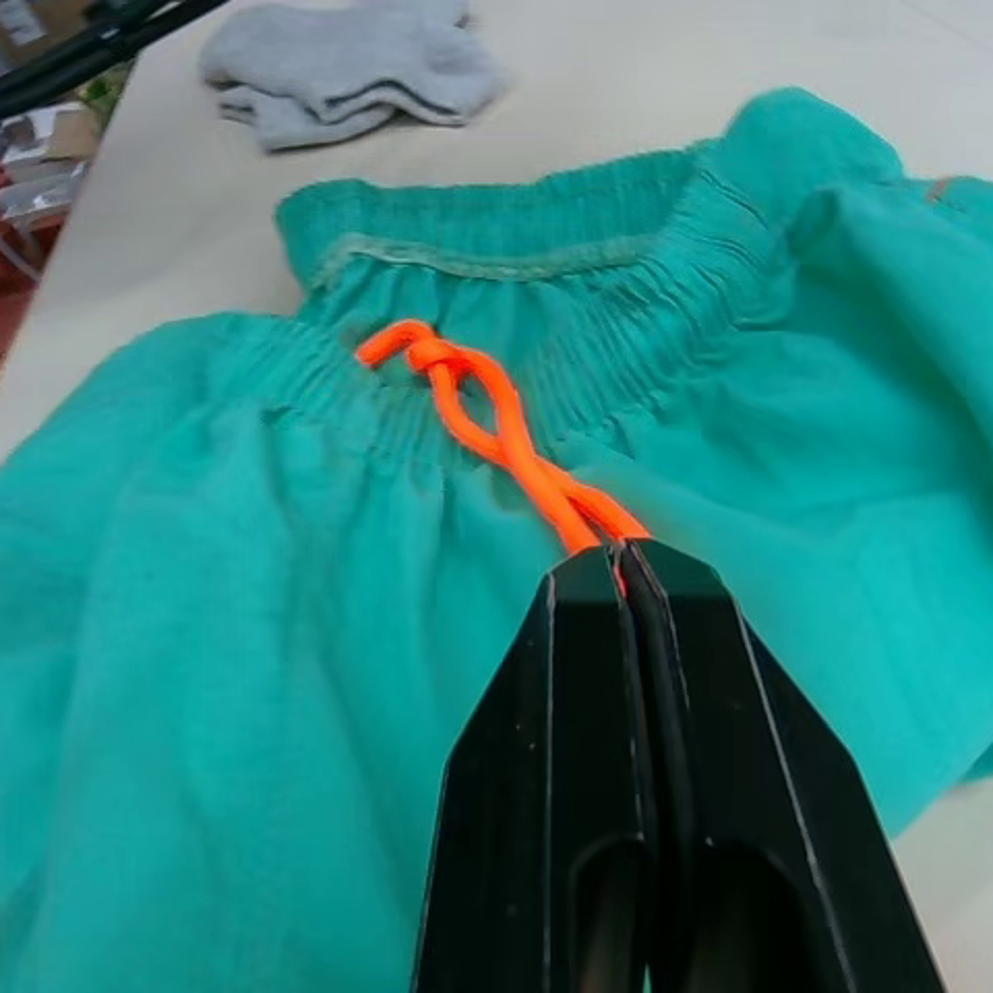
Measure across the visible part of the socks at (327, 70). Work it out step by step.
True size ≈ 14.4 cm
Edge pixels: (211, 86), (484, 49)
Size in pixels = √((484 - 211)² + (86 - 49)²) = 275 px
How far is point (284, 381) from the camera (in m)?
0.19
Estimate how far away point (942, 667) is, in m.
0.13
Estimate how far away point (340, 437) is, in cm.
18.0
